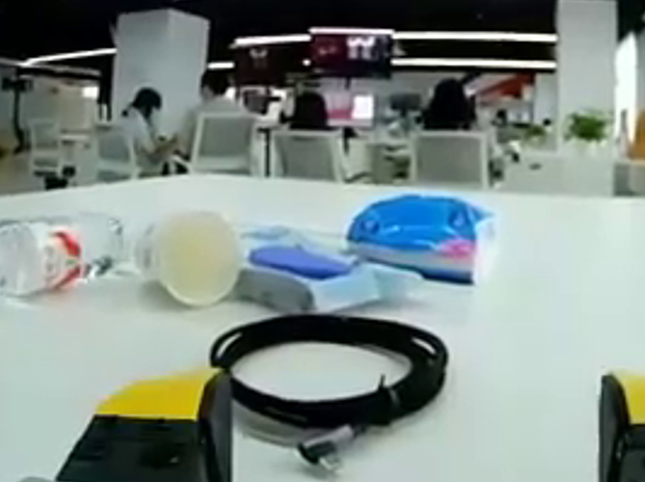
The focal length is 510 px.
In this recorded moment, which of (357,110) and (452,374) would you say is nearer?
(452,374)

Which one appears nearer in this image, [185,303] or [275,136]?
[185,303]

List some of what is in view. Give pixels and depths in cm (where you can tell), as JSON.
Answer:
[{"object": "bottle", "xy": [56, 248], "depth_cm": 41.0}, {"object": "flat blue-and-white packet", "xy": [304, 265]}, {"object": "blue packet", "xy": [420, 224], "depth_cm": 50.3}, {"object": "cup", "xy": [190, 250], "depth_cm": 40.7}, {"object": "cable", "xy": [326, 362]}]

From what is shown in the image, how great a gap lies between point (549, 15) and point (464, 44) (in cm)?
93.1

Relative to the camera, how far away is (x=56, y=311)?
37.5 centimetres

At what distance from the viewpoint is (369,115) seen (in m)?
3.688

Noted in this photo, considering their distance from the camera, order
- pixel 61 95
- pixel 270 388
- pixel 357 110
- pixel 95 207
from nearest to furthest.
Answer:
pixel 270 388 → pixel 95 207 → pixel 357 110 → pixel 61 95

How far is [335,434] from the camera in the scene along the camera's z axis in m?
0.225

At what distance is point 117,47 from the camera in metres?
4.962

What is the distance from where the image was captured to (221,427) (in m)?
0.106

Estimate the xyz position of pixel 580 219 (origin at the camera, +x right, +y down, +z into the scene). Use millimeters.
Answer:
(423, -26, 779)

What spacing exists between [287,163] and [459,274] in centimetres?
271.8

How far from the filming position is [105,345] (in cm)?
33.0

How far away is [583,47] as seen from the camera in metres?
4.303

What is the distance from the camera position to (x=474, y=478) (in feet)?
0.665

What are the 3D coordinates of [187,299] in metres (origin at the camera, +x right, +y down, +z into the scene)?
(-0.109, 0.049, 0.410)

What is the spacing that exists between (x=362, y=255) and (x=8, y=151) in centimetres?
571.7

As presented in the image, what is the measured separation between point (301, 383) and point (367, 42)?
3.603 m
